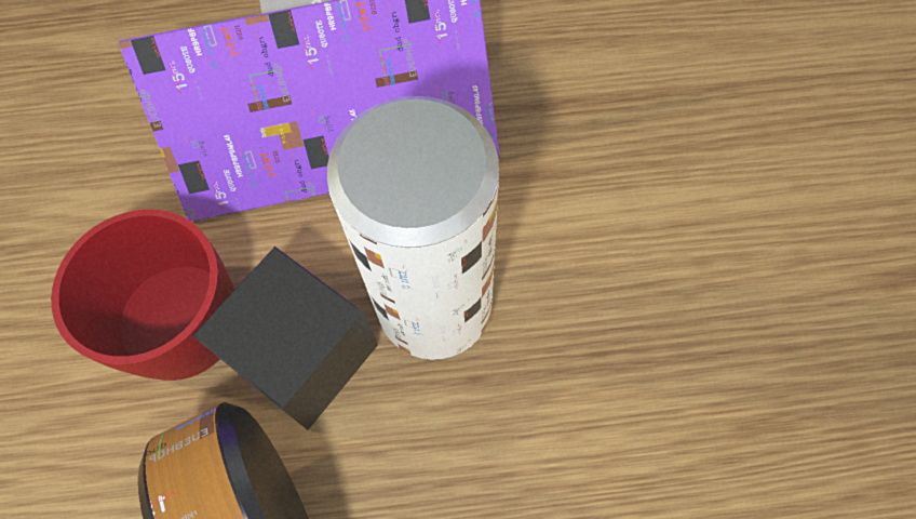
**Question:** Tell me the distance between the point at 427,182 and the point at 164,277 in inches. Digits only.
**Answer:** 7

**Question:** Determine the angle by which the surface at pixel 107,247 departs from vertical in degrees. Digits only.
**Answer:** 4

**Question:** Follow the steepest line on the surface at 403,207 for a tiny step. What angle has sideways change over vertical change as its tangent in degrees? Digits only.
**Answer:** 90

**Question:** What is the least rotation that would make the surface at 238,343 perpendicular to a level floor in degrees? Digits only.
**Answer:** 90

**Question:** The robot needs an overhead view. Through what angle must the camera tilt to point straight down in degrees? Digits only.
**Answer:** 23

